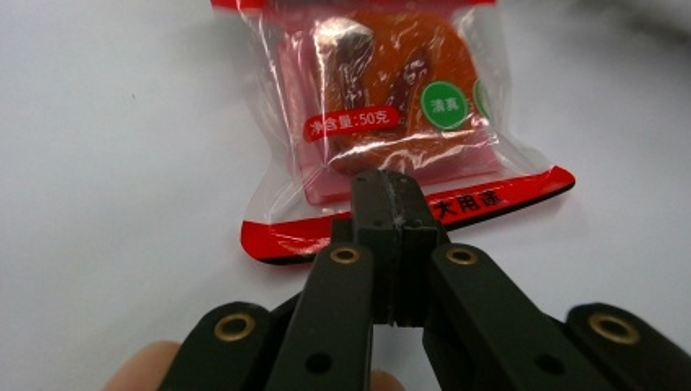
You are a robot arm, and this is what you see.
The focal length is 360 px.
Report the depth value at the point at (385, 272). Use centimetres. Round it.
8 cm
What's the z-distance of the point at (281, 44) from the camera? Use centimetres. Round it.
12 cm
Can you tell how far the point at (116, 64) is from the camera? Use centimetres. Round it.
14 cm
Please tell me the depth of the point at (334, 155) as seen from the camera. Use centimetres. Round it.
10 cm
camera to the point at (582, 232) distance pls
Use centimetres. Round it.
12 cm
The point at (66, 246) or the point at (634, 158), which one's closer?
the point at (66, 246)
